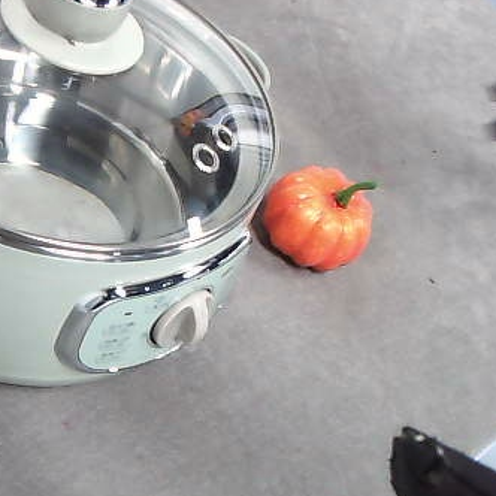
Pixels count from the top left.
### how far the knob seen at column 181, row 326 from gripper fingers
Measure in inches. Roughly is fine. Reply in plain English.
The knob seen at column 181, row 326 is located 9 in from the end effector's fingertips.

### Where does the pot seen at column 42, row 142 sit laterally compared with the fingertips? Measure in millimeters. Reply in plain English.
For the fingers to line up with the pot seen at column 42, row 142, the hand should shift 88 mm to the left.

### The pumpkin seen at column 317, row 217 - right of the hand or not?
Yes

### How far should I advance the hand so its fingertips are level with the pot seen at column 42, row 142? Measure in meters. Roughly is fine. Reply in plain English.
Depth-wise, along the approach, the pot seen at column 42, row 142 lies in front of the fingers by 0.37 m.

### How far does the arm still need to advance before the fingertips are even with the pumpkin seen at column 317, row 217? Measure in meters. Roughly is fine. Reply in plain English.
Counting only the direction the gripper points, the pumpkin seen at column 317, row 217 is ahead of the jaw tips by 0.39 m.

